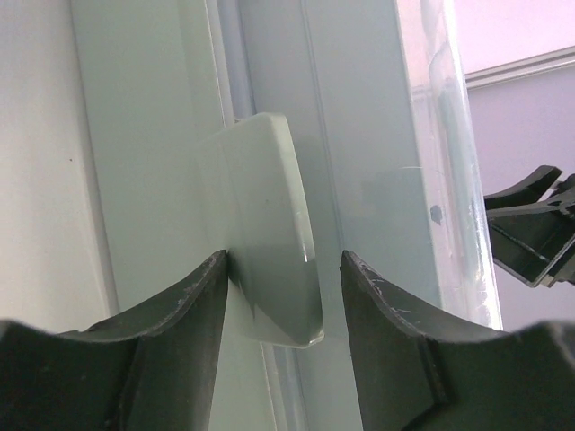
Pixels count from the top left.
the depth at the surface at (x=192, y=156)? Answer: 17.6 centimeters
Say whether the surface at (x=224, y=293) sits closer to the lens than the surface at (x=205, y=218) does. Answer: Yes
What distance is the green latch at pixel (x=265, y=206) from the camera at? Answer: 14.3 centimeters
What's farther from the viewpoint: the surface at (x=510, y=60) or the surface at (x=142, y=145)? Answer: The surface at (x=510, y=60)
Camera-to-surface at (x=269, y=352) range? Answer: 16.8 centimeters
